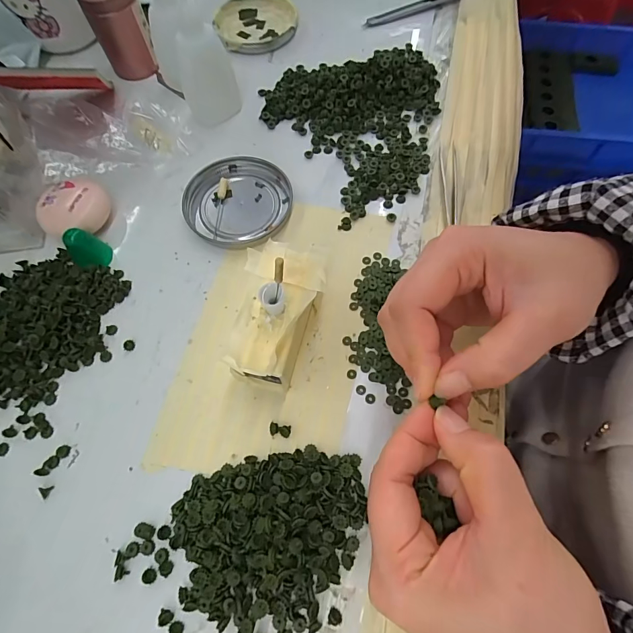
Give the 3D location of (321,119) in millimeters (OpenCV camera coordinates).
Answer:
(4, -163, 317)

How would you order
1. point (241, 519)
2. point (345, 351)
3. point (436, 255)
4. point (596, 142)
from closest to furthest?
point (436, 255) → point (241, 519) → point (345, 351) → point (596, 142)

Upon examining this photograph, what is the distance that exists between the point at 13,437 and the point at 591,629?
0.292 meters

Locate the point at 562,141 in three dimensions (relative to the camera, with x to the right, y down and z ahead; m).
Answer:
(0.482, -0.343, 0.749)

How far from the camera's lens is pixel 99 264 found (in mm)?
267

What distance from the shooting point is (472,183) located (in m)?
0.288

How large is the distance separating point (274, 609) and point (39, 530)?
13.5 centimetres

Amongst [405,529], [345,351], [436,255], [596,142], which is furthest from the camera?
[596,142]

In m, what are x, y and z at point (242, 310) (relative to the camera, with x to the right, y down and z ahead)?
(-0.042, -0.004, 0.221)

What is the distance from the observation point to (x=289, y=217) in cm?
28.5

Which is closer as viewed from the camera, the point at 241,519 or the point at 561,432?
the point at 241,519

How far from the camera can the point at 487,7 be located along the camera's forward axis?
0.376m

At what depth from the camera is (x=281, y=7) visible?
15.11 inches

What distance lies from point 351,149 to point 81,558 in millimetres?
321

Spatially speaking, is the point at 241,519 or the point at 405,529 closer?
the point at 405,529

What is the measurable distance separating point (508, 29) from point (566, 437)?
36.3 centimetres

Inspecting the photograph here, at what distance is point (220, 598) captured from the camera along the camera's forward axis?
0.189m

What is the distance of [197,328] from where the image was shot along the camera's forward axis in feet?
0.827

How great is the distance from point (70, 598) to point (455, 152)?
1.225 ft

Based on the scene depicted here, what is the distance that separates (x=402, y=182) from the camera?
291 mm

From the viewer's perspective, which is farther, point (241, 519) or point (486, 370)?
point (241, 519)

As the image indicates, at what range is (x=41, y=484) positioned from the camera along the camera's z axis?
216 millimetres

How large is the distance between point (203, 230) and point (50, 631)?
0.793 ft
